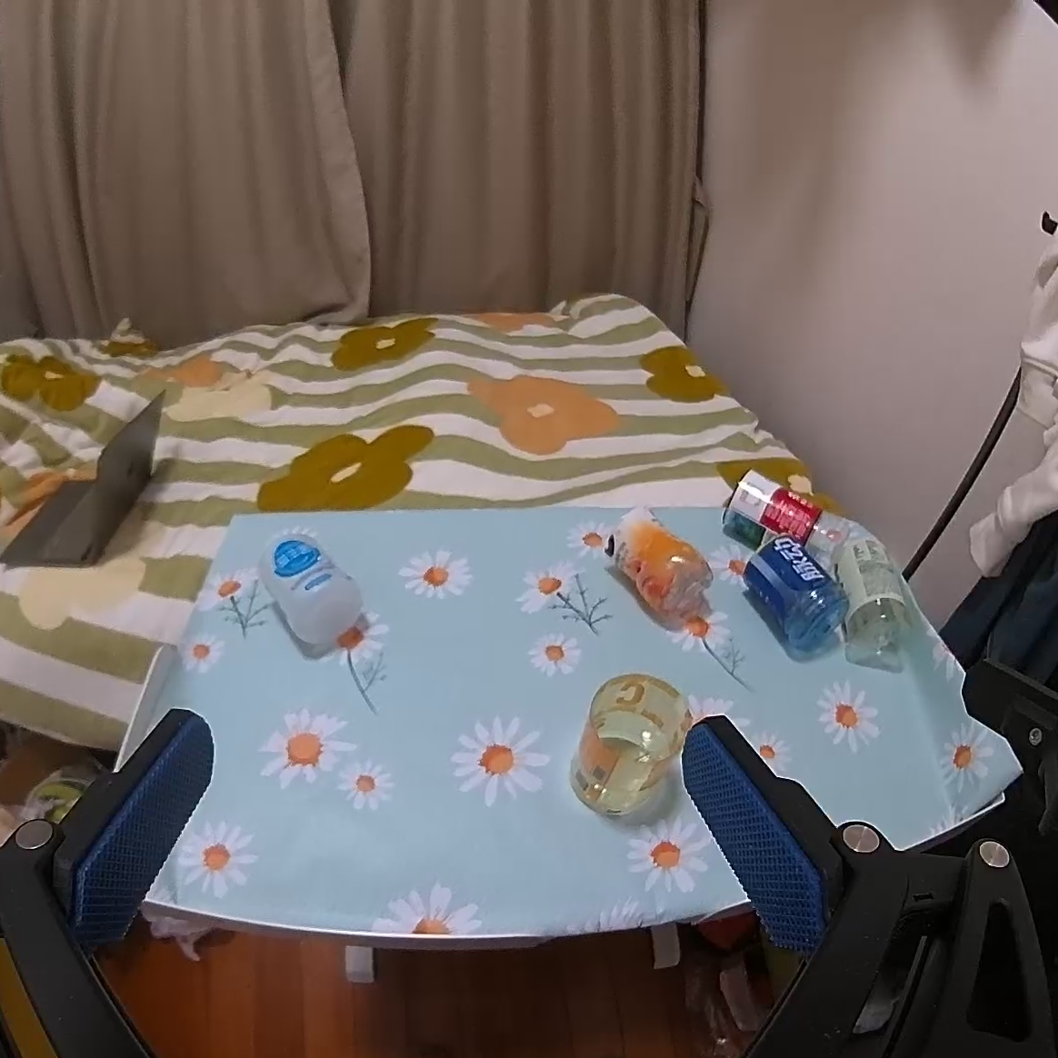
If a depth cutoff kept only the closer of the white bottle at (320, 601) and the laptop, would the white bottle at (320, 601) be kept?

Yes

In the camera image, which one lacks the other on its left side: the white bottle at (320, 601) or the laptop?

The laptop

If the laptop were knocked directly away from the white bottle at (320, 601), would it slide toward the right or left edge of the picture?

Left

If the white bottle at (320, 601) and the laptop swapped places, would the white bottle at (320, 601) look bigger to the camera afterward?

No

